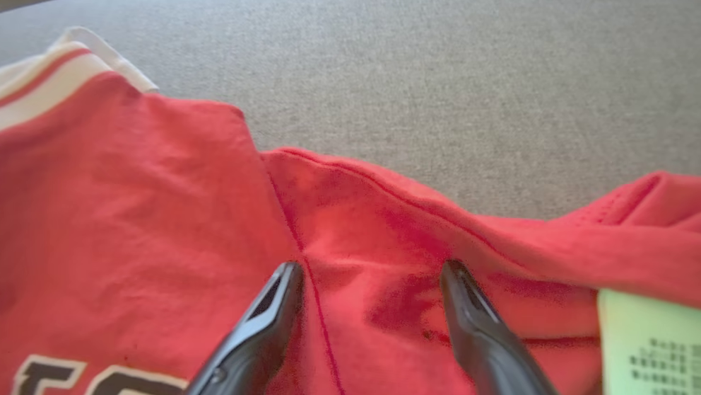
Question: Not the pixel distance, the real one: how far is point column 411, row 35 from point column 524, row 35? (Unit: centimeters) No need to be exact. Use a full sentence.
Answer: The estimated distance from point column 524, row 35 to point column 411, row 35 is 6 cm.

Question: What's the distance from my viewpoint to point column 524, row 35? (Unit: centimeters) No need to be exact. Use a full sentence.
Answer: In camera coordinates, point column 524, row 35 has a depth of 18 cm.

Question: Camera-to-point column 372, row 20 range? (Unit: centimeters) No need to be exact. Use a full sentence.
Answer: The z-distance from the camera to point column 372, row 20 is 20 cm.

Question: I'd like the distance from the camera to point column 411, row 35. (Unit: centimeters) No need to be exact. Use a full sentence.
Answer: Point column 411, row 35 is at a depth of 19 cm.

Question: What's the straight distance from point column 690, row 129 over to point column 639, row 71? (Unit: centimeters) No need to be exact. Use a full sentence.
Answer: The straight-line distance between point column 690, row 129 and point column 639, row 71 is 4 cm.

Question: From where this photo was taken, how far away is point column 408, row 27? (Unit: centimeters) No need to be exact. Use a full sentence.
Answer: From the lens, point column 408, row 27 is about 20 cm away.

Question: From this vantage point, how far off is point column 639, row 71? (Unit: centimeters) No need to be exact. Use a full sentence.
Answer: The depth of point column 639, row 71 is 16 cm.

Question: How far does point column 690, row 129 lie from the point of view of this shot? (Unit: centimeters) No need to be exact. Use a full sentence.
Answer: The distance between the lens and point column 690, row 129 is 14 cm.

